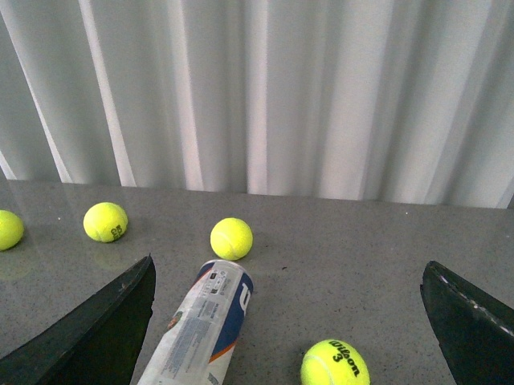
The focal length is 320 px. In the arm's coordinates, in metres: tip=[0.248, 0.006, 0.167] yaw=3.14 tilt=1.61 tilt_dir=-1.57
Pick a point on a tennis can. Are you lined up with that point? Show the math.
Tennis can: at (205, 325)
Going straight down, the gripper lands: below the picture
Error right in the picture ≈ -0.066 m
Error up in the picture ≈ 0.144 m
Picture right, in the arm's axes = (cos(yaw), sin(yaw)) = (cos(3.14), sin(3.14)) = (-1.000, 0.002)
Picture up, in the arm's axes = (-sin(yaw), cos(yaw)) = (-0.002, -1.000)
Move = error right * picture right + error up * picture up = -0.066 * (-1.000, 0.002) + 0.144 * (-0.002, -1.000) = (0.066, -0.144) m
New position = tip + move = (0.248, 0.006) + (0.066, -0.144) = (0.314, -0.138) m
Length of the move = sqrt(0.066^2 + (-0.144)^2) = 0.158 m
Lined up (within 0.02 m)? 0.158 >= 0.02, so no
